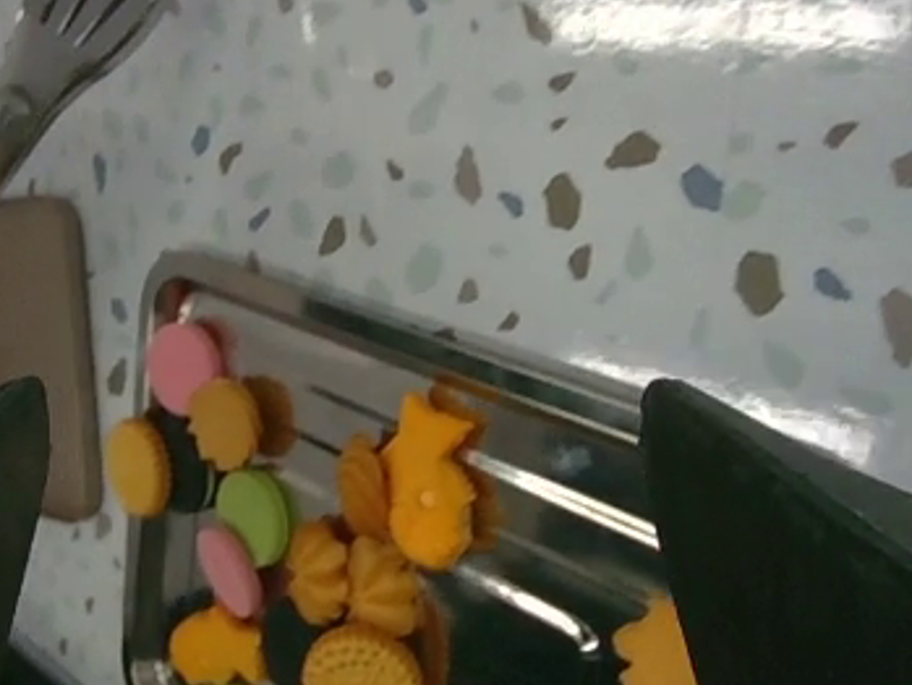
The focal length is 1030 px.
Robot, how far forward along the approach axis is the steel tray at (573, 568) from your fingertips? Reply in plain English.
Counting only the direction the gripper points, the steel tray is ahead of the jaw tips by 68 mm.
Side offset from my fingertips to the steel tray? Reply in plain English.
Seen from the wrist camera, the steel tray is offset from the fingertips by 77 mm to the right.
